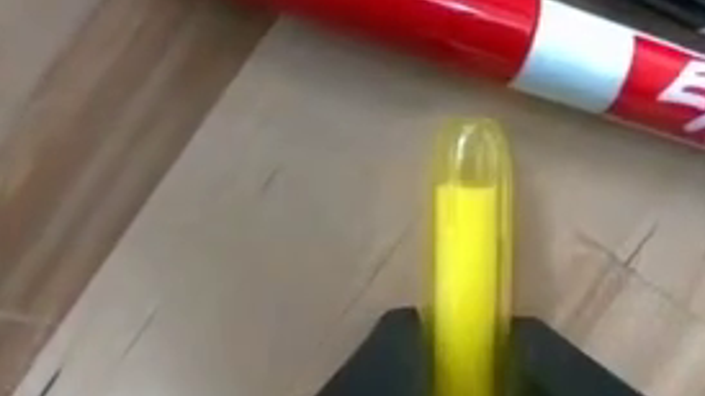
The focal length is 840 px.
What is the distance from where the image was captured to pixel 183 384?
0.325 ft

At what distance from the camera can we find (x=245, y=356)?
99 mm

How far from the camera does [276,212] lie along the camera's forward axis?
95 millimetres

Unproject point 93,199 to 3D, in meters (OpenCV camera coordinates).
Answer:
(-0.029, 0.000, 0.094)

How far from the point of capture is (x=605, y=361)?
101 millimetres

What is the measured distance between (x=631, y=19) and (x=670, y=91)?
1.1cm

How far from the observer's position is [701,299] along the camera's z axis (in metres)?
0.099

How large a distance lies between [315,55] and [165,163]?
0.020 m

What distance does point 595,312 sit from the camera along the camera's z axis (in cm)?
9.9

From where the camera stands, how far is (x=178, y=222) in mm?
95

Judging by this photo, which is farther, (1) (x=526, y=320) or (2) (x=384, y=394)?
(1) (x=526, y=320)

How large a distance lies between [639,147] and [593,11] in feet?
0.055

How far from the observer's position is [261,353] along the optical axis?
0.099 m

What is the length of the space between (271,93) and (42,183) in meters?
0.027

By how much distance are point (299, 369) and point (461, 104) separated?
1.44 inches

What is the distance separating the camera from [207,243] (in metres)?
0.096

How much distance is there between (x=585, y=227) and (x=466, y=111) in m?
0.020

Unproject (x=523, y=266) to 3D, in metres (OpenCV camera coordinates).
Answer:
(0.020, 0.008, 0.098)

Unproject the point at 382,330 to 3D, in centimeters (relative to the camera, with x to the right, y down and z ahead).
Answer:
(0.4, 1.6, 9.8)
